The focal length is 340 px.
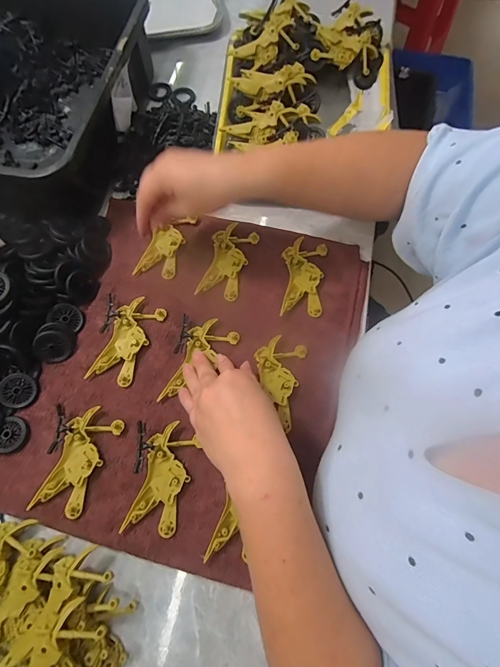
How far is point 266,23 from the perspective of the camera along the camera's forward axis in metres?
0.502

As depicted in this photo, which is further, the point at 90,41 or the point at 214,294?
the point at 90,41

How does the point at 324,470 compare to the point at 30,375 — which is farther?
the point at 30,375

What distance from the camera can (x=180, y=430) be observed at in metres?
0.354

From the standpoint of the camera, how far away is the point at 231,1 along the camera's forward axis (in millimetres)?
636

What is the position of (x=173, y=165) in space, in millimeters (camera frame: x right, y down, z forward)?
(-72, -158, 316)

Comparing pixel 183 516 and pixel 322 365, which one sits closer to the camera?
pixel 183 516

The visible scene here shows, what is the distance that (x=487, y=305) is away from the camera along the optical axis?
0.746 ft

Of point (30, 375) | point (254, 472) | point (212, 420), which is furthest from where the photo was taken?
point (30, 375)

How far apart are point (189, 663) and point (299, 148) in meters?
0.472

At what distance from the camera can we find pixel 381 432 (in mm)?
252

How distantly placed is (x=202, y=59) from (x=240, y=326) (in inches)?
19.79

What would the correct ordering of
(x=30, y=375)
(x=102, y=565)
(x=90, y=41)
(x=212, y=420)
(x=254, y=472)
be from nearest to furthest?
(x=254, y=472) → (x=212, y=420) → (x=102, y=565) → (x=30, y=375) → (x=90, y=41)

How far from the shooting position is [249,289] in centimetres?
40.9

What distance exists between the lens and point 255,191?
32.9cm

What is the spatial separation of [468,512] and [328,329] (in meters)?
0.232

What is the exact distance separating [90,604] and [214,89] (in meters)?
0.731

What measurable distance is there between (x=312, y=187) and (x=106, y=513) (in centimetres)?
37.8

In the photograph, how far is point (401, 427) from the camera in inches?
9.43

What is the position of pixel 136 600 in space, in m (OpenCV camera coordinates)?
(-0.103, 0.243, 0.306)

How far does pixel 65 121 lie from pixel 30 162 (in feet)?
0.292

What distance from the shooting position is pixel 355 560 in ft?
0.758

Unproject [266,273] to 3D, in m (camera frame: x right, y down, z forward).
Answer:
(0.021, -0.074, 0.415)
